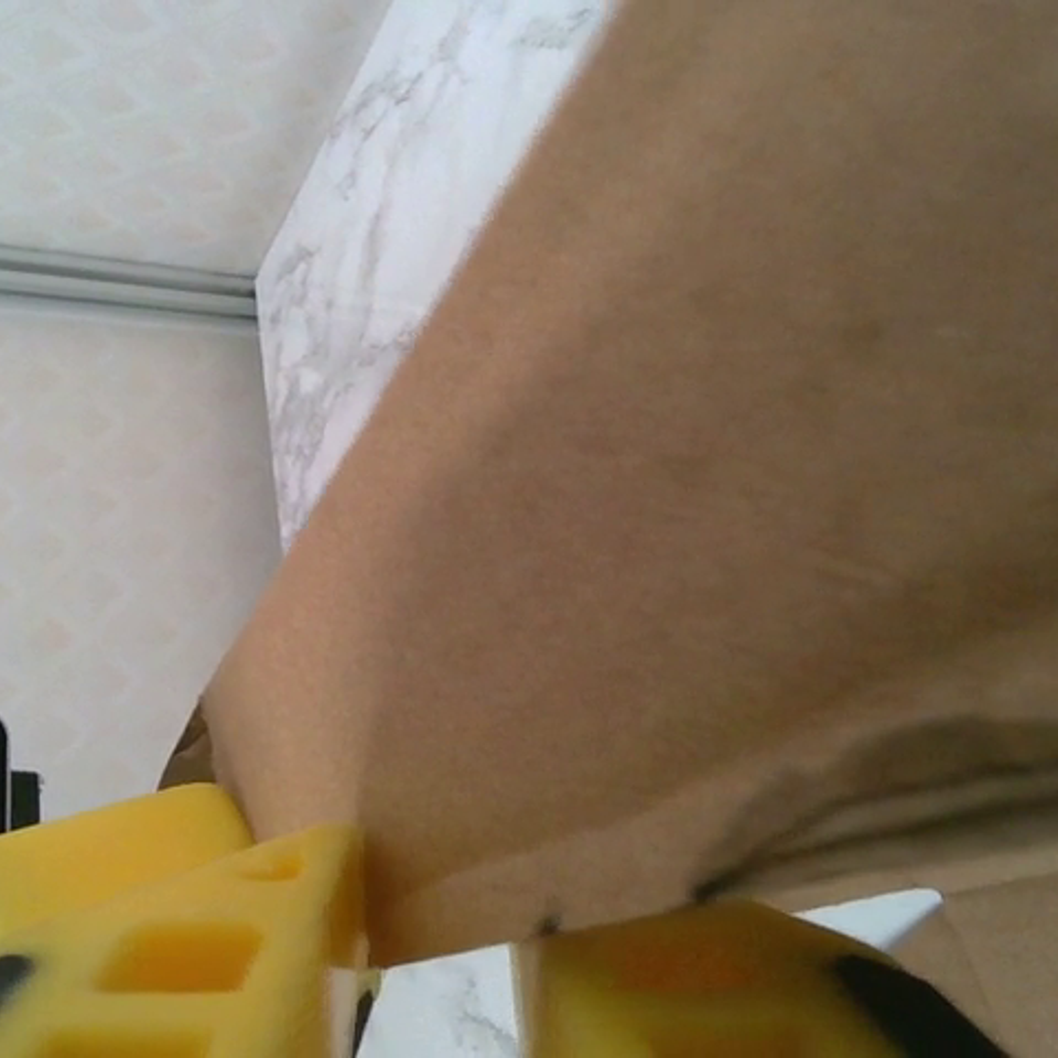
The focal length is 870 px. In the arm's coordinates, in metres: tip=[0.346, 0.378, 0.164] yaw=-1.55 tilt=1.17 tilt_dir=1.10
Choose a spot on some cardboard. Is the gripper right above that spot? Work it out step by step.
Cardboard: at (708, 574)
Spot straight below the gripper: (437, 871)
Gap right in the picture ≈ 0.038 m
Gap up in the picture ≈ 0.033 m
Picture right, in the arm's axes = (cos(yaw), sin(yaw)) = (cos(-1.55), sin(-1.55)) = (0.021, -1.000)
Picture up, in the arm's axes = (-sin(yaw), cos(yaw)) = (1.000, 0.021)
Move = gap right * picture right + gap up * picture up = 0.038 * (0.021, -1.000) + 0.033 * (1.000, 0.021) = (0.034, -0.037) m
Goal = tip + move = (0.346, 0.378) + (0.034, -0.037) = (0.380, 0.341) m
Distance to move = sqrt(0.034^2 + (-0.037)^2) = 0.050 m
Lined up (within 0.02 m)? 0.050 >= 0.02, so no
